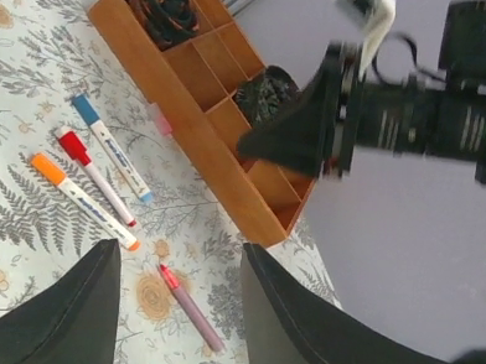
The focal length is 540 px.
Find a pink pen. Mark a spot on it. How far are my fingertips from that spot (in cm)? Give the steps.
Where the fingertips would meet: pixel (183, 253), depth ≈ 14.9 cm
Pink pen: pixel (179, 292), depth ≈ 50.6 cm
Forward = object depth − fingertip depth = 50.6 − 14.9 = 35.7 cm
Right of the fingertips ≈ -0.9 cm
Down from the fingertips ≈ 8.2 cm
Distance = √(forward² + right² + down²) = √(35.7² + (-0.9)² + 8.2²) = 36.6 cm
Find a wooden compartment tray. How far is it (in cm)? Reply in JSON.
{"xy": [252, 199], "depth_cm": 62.4}
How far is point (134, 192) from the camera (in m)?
0.53
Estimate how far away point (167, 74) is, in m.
0.60
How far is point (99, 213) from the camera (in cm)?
47.0
